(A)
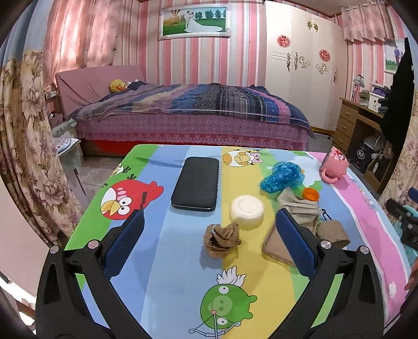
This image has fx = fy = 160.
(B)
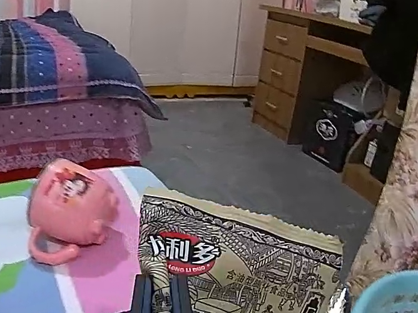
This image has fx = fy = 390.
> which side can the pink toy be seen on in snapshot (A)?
Right.
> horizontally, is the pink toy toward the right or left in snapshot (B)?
Left.
